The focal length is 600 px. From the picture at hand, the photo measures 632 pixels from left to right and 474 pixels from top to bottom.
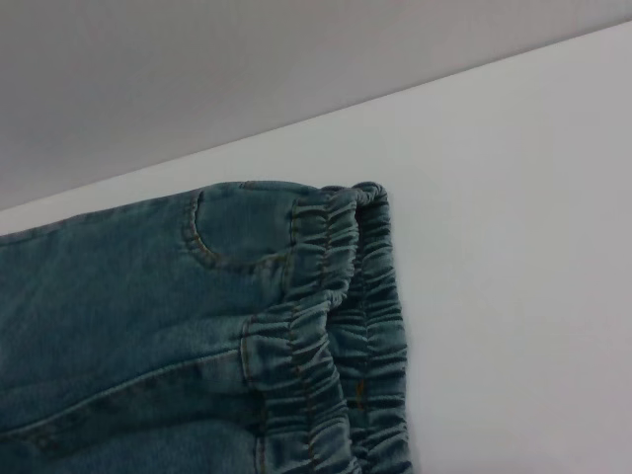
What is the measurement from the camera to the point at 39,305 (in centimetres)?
38.9

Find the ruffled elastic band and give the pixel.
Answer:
(336, 337)

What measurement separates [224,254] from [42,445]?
0.138 metres

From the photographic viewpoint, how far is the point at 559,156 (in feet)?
1.076

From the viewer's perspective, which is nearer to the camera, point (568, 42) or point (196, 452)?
point (196, 452)

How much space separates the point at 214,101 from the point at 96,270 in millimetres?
137

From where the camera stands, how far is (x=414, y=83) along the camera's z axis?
406 mm

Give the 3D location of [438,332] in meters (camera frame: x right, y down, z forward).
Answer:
(0.056, 0.045, 0.288)

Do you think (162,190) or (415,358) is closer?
(415,358)

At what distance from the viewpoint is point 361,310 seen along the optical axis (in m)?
0.304

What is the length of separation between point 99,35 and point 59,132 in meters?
0.095

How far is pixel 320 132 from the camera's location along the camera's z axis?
41.4cm

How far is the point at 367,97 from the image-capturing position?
414 mm

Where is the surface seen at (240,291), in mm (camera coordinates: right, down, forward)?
(-46, 30, 337)

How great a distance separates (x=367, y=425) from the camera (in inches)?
10.45

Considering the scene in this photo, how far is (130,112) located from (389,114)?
0.177m

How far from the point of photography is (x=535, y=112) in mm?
355
